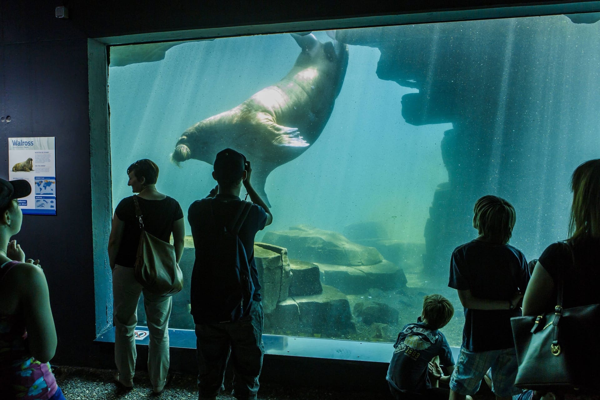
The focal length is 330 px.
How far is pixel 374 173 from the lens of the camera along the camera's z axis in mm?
41656

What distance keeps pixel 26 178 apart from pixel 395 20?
12.7 ft

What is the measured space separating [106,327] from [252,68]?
19640 mm

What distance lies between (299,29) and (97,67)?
2.06m

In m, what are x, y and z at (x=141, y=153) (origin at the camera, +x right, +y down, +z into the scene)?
(-21.52, -6.35, 44.97)

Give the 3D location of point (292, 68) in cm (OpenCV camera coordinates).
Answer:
(-20, -347, 874)

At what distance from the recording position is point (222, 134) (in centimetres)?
721

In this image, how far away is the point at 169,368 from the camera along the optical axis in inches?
120

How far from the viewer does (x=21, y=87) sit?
129 inches

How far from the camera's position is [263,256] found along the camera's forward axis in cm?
498

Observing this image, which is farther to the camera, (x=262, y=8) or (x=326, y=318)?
(x=326, y=318)

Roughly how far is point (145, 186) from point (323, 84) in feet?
22.4

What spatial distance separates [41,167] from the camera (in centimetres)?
327

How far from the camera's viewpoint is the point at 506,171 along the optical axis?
61.7 ft

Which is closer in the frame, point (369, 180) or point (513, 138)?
point (513, 138)

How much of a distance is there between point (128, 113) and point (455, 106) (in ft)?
110

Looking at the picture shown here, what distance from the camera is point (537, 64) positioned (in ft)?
55.9

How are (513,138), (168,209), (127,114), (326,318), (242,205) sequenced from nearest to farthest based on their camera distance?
(242,205) → (168,209) → (326,318) → (513,138) → (127,114)

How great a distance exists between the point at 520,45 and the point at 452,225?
13105 mm

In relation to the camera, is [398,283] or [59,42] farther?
[398,283]

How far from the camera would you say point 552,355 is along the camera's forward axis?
1.15 metres

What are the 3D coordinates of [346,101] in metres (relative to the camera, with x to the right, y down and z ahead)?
(4.33, -9.11, 30.64)

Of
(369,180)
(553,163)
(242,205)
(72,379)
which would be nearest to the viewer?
(242,205)
